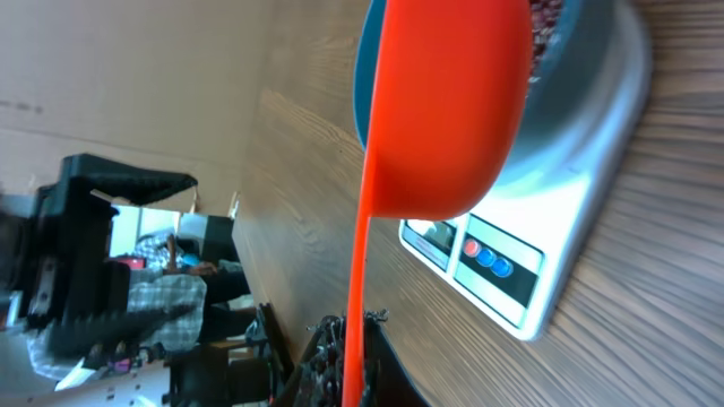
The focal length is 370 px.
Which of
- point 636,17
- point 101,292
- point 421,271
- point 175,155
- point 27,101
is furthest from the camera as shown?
point 175,155

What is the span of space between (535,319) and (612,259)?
0.181 ft

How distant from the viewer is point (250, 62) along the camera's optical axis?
91.0 centimetres

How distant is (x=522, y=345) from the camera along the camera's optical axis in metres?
0.243

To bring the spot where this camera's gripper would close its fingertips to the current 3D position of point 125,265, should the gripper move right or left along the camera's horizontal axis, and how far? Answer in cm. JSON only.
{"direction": "left", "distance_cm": 18.4}

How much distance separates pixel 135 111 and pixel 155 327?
0.750 meters

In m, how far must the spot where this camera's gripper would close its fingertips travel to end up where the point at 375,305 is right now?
0.311

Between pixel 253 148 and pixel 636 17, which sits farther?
pixel 253 148

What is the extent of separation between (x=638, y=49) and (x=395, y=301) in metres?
0.275

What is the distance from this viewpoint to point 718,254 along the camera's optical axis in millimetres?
166

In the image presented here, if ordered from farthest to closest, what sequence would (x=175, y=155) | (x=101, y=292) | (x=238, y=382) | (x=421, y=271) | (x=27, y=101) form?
(x=175, y=155) > (x=27, y=101) > (x=238, y=382) > (x=421, y=271) > (x=101, y=292)

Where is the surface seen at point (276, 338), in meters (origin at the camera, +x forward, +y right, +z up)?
(0.608, -0.137, -0.228)

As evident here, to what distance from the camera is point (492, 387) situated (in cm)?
25.9

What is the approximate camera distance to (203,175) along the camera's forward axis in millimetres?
965

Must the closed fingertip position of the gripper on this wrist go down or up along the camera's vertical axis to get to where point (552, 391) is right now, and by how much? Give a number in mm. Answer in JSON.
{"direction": "down", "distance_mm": 81}

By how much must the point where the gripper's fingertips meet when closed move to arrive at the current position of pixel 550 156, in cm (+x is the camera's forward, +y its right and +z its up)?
(10.6, 10.6, 6.0)

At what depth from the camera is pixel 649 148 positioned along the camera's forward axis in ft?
0.633

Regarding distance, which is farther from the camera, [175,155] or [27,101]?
[175,155]

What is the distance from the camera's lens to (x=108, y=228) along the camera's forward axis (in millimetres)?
283

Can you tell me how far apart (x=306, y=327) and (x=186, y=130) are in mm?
621

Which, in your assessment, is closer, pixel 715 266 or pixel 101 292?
pixel 715 266

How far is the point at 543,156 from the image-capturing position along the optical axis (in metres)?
0.202

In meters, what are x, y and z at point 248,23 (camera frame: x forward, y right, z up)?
(0.870, -0.264, 0.426)

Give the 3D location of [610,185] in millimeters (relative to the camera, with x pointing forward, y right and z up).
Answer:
(207, 143, 9)

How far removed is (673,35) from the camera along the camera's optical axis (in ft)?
0.622

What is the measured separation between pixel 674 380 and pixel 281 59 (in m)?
0.827

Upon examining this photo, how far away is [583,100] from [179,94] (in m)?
0.899
